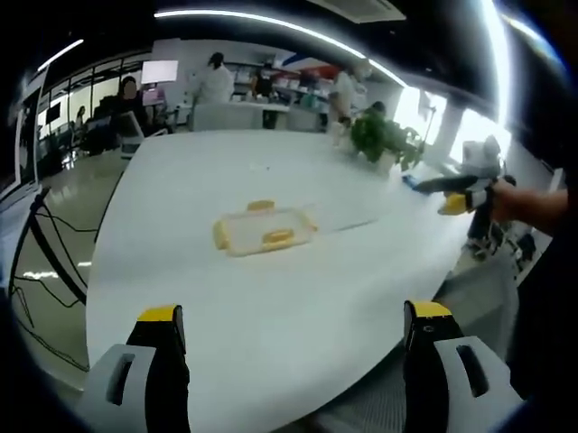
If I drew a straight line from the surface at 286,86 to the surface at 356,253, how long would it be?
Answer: 5.438m
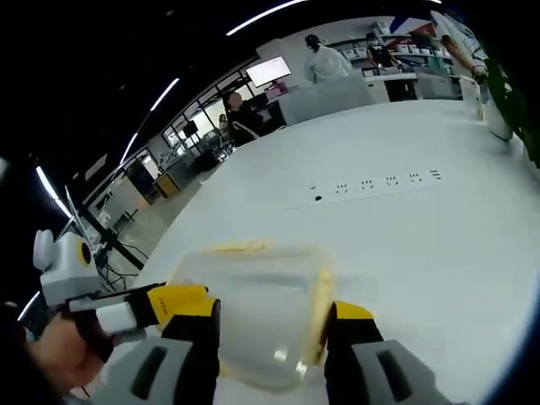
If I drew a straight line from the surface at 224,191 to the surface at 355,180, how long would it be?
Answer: 0.374m
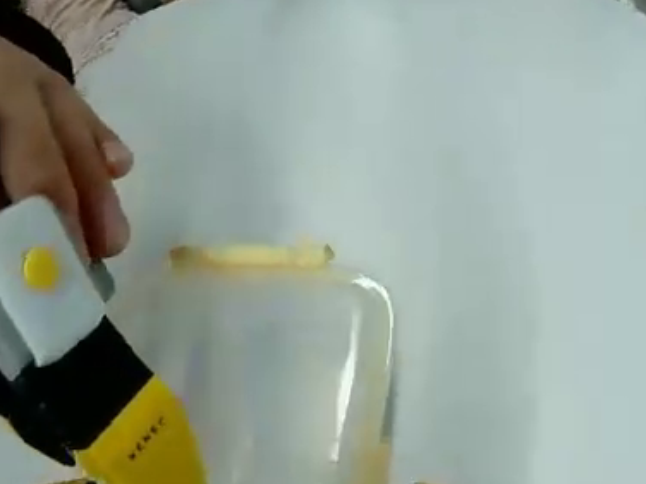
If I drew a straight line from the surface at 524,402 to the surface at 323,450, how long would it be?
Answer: 0.110m
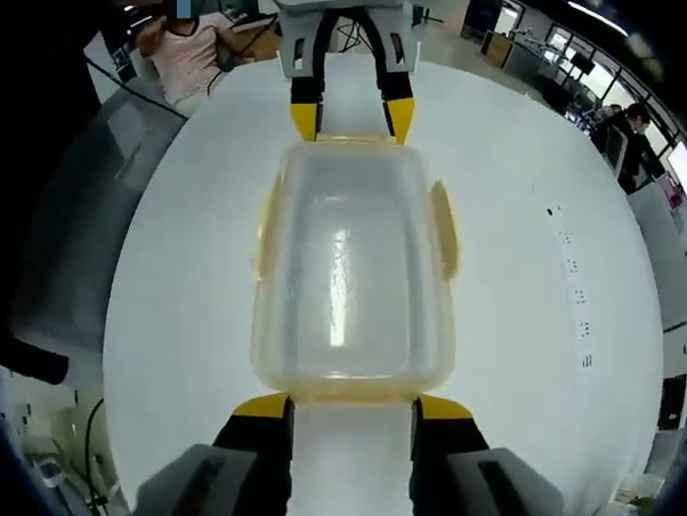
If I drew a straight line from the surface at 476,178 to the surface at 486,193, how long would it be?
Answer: 0.025m
